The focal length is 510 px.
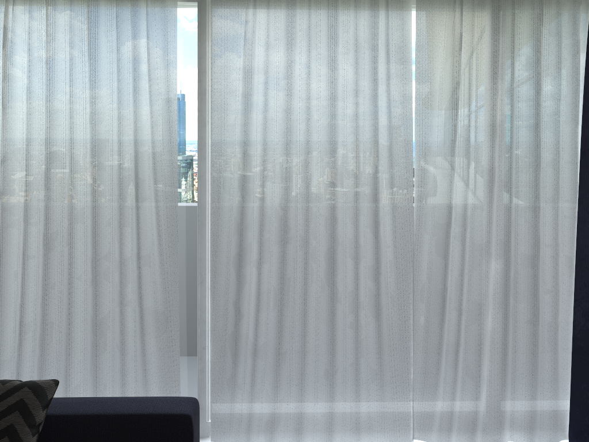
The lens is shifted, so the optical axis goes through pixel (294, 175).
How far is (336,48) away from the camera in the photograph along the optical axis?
2.72 m

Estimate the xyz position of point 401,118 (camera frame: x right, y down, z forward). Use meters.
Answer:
(0.58, -0.31, 2.78)

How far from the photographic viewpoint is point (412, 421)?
282 cm

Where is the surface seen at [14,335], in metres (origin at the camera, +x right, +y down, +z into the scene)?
(-1.55, 0.89, 2.82)

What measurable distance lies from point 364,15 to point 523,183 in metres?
1.28

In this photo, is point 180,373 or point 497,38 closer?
point 497,38

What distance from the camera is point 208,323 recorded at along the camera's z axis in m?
2.91

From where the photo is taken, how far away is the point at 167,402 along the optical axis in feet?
7.44

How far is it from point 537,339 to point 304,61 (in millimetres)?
1989

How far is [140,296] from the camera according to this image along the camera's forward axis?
277 cm

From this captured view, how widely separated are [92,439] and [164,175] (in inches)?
51.5

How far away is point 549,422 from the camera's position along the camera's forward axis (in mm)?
2847

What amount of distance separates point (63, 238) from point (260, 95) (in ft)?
4.42

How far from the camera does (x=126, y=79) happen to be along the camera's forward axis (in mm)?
2800

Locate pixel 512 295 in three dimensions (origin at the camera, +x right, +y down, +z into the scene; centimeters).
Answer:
(122, 67, 284)

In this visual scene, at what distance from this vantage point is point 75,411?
2.19 m

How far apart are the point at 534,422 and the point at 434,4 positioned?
2.36 meters

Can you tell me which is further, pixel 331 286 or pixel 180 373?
pixel 180 373

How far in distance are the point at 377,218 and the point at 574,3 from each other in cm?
159

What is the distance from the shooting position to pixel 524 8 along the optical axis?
2.81 metres
